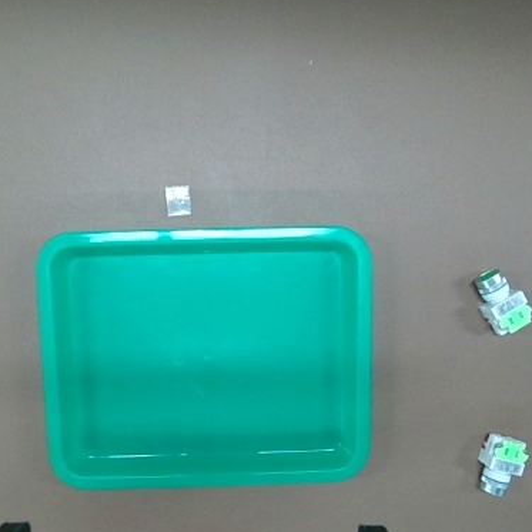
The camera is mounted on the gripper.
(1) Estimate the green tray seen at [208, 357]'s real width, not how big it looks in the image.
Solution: Somewhere near 33.0 cm.
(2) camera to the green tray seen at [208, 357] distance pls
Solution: Depth: 58.9 cm.
